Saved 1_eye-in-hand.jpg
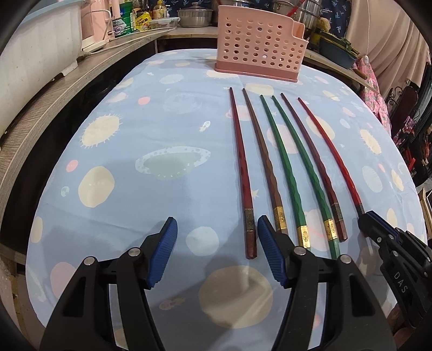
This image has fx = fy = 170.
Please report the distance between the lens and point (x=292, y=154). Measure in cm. 17.0
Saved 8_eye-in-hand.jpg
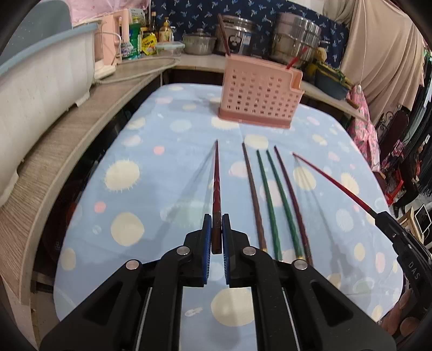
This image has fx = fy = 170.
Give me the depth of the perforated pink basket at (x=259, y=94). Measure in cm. 31.6
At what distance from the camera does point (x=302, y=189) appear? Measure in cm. 25.9
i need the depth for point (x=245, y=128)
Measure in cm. 34.9
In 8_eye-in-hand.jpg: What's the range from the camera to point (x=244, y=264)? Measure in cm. 6.9
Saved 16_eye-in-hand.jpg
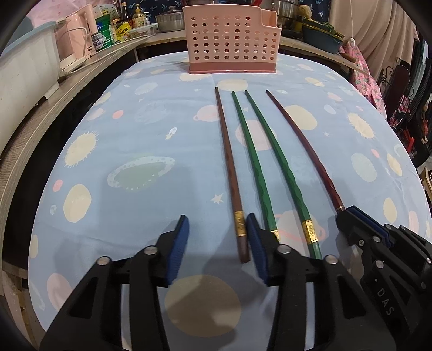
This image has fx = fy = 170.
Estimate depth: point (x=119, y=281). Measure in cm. 6.2
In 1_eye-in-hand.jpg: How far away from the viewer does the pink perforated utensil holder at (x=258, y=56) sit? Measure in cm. 25.5
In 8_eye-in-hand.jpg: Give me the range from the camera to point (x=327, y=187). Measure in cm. 27.1
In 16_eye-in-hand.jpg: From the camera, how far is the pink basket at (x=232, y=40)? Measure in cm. 22.9
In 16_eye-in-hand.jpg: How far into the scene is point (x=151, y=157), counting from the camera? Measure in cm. 16.2
